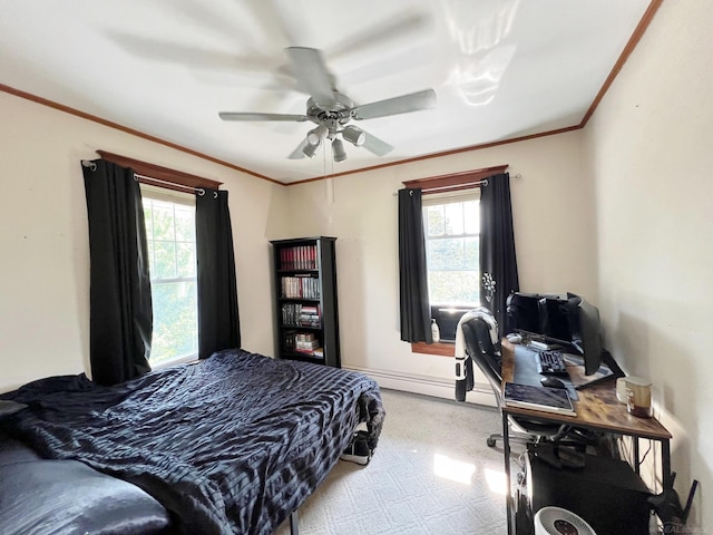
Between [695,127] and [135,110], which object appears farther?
[135,110]

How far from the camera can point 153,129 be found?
237 centimetres

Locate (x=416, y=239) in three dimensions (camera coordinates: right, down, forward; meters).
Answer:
(0.65, -0.31, 3.12)

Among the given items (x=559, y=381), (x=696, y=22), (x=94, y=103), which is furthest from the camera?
(x=94, y=103)

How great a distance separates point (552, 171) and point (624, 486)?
7.95 ft

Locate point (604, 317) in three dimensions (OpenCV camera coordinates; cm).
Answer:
(188, 38, 218)

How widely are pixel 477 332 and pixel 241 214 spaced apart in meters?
2.80

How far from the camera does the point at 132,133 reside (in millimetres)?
2367

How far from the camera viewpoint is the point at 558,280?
2637 millimetres

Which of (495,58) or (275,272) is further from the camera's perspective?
(275,272)

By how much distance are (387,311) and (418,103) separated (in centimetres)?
234

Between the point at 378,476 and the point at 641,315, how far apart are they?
187cm

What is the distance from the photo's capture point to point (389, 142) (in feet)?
9.00

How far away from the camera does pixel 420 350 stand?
10.6 ft

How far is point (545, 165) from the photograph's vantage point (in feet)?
8.73

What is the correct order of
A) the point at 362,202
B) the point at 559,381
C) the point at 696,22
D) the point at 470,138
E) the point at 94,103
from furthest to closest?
the point at 362,202, the point at 470,138, the point at 94,103, the point at 559,381, the point at 696,22

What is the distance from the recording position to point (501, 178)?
9.02 ft

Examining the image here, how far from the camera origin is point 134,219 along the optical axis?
2.29 meters

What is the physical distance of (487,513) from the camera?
5.46ft

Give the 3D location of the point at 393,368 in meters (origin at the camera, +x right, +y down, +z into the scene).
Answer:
(0.44, 1.19, 3.38)

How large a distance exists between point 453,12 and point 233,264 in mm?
2755

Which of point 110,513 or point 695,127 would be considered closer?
point 110,513

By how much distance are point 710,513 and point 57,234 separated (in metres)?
3.60
